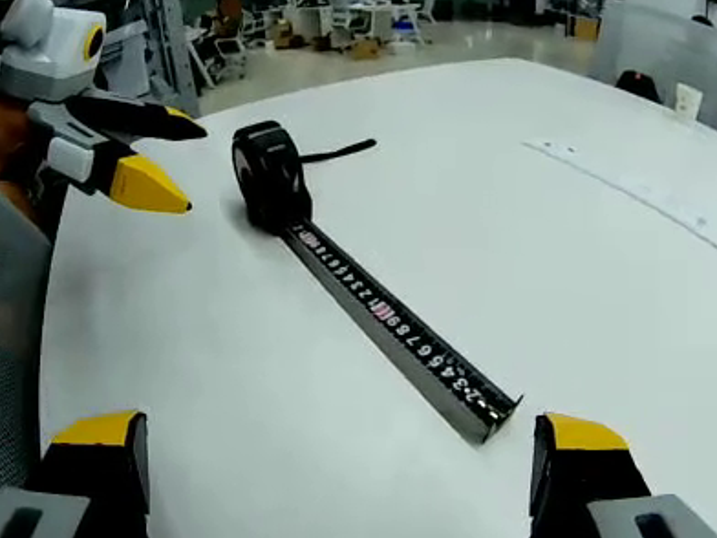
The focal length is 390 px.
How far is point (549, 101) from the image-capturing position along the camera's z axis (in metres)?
0.607

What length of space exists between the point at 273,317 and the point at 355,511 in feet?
0.461

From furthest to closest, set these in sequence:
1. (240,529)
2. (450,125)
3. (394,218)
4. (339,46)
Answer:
1. (339,46)
2. (450,125)
3. (394,218)
4. (240,529)

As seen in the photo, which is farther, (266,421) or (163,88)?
(163,88)

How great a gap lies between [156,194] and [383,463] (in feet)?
0.627

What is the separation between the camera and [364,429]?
19.3cm

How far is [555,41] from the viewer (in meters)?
4.123

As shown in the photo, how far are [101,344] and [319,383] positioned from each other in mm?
165

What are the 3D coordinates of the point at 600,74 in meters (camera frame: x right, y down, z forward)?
(0.735, -0.555, 0.881)

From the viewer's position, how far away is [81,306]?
0.874 feet

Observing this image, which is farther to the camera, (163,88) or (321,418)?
(163,88)

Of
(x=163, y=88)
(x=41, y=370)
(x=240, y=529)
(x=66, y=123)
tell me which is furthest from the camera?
(x=163, y=88)

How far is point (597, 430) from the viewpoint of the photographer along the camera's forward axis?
9.2 cm

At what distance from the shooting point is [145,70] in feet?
3.298

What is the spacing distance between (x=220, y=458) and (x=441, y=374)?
5.00 inches

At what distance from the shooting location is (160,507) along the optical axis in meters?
0.153

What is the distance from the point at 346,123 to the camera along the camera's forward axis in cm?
53.2

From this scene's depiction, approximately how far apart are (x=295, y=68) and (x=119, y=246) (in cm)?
419.2

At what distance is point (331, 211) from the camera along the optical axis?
353mm

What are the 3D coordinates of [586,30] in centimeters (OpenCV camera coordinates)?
(328.9, -324.0, 399.2)

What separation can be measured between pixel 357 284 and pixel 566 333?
5.77 inches

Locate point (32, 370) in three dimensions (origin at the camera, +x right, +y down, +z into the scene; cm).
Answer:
(-28.3, 10.0, 24.2)

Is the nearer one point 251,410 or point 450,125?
point 251,410
